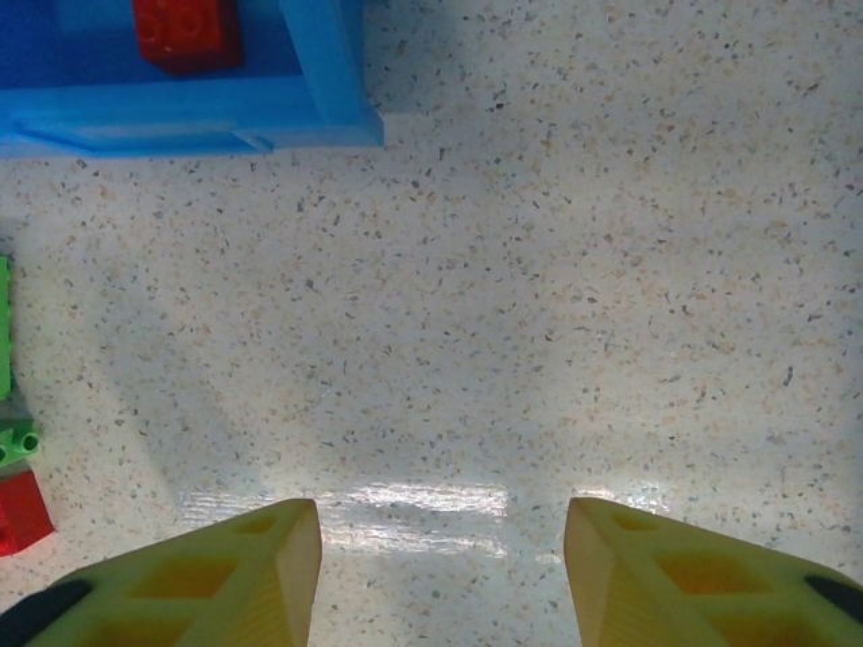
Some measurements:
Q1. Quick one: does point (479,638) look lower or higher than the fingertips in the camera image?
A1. Lower

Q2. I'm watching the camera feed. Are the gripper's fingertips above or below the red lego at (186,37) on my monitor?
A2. Below

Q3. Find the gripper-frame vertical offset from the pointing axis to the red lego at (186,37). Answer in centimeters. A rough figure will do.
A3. 8 cm up

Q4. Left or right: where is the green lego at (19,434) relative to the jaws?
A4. Left

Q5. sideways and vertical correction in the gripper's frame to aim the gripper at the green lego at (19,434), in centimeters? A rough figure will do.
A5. 18 cm left, then 7 cm down

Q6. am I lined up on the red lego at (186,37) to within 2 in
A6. No

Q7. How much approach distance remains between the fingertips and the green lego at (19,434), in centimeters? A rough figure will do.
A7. Roughly 12 cm

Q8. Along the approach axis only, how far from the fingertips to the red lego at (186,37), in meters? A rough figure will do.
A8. Roughly 0.15 m

